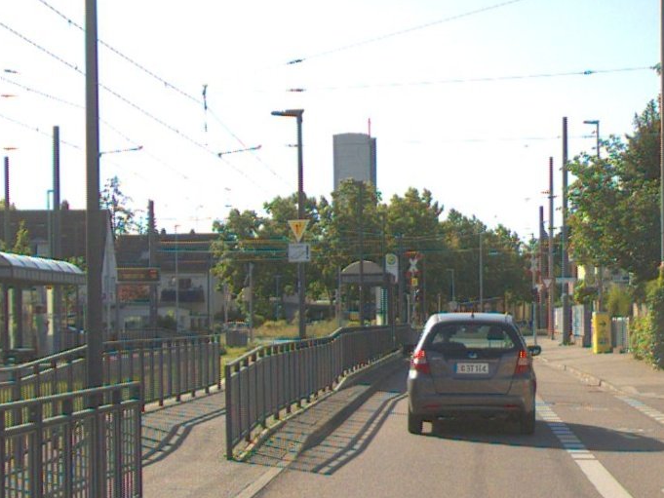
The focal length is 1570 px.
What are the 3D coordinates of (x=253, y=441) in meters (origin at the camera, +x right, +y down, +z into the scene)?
(-0.90, 2.10, 18.11)

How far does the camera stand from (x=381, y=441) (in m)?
19.0

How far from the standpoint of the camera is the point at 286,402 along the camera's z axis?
21.4m

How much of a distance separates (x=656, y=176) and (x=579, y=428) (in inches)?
1142

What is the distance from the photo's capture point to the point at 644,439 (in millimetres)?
19356

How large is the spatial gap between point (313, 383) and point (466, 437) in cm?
584

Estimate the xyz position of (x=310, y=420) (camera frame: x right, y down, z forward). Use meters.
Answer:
(-0.28, 2.17, 20.96)

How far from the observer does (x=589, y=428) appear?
20845 millimetres

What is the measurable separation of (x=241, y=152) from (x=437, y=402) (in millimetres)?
22140

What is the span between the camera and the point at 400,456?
55.9ft

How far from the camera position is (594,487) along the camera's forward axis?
45.8 ft

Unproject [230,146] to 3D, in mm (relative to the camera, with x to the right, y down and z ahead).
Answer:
(-2566, -2480, 40935)

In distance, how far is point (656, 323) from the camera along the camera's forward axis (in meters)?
39.3

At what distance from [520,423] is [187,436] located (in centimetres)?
420

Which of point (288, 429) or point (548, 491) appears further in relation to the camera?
point (288, 429)

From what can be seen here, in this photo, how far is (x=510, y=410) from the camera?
62.4 feet

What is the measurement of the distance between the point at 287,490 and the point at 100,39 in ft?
14.0

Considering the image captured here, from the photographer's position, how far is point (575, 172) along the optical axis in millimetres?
49483

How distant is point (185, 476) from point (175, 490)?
1230mm
